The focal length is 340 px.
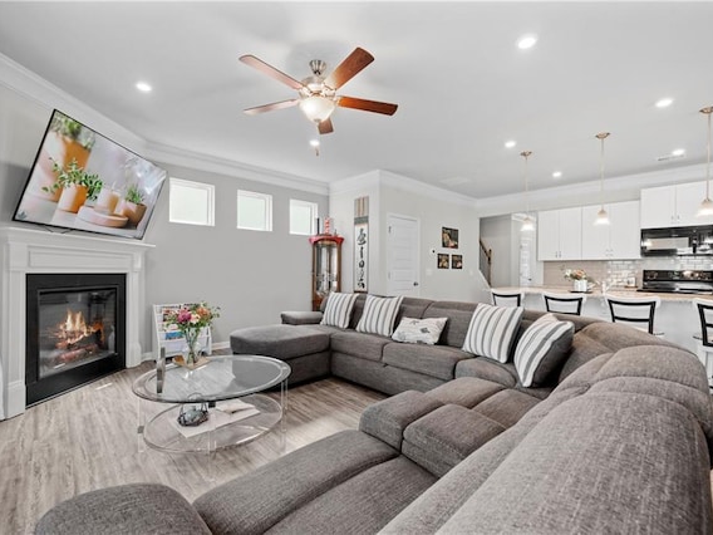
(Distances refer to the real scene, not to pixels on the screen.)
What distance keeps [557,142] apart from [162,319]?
5484mm

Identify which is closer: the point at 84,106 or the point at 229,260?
the point at 84,106

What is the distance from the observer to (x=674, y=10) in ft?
6.80

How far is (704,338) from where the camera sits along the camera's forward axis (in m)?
3.10

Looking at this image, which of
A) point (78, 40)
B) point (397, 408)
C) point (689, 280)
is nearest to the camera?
point (397, 408)

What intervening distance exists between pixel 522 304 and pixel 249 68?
14.0ft

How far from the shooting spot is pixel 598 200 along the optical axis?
5.83m

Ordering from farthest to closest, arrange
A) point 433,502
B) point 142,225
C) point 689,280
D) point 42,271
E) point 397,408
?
point 689,280, point 142,225, point 42,271, point 397,408, point 433,502

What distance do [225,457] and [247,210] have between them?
3.97 m

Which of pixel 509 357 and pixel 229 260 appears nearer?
pixel 509 357

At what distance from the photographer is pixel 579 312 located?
3.70 meters

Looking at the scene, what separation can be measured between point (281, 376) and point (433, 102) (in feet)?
9.20

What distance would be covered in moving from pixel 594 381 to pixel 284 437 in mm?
1985

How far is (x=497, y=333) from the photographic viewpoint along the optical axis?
2.71 m

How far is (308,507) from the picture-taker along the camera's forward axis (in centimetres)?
106

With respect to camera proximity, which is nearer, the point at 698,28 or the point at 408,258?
the point at 698,28

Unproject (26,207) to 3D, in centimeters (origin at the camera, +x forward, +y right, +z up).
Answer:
(281, -273, 49)

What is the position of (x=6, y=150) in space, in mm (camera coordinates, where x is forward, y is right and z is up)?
(2760, -2844, 954)

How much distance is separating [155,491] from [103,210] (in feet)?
11.7

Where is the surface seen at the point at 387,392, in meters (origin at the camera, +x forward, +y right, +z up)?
(3.15, 0.29, -1.16)

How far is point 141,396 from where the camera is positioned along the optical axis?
2.01 m

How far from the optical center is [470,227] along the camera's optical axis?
7280mm

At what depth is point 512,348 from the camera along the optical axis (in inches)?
104
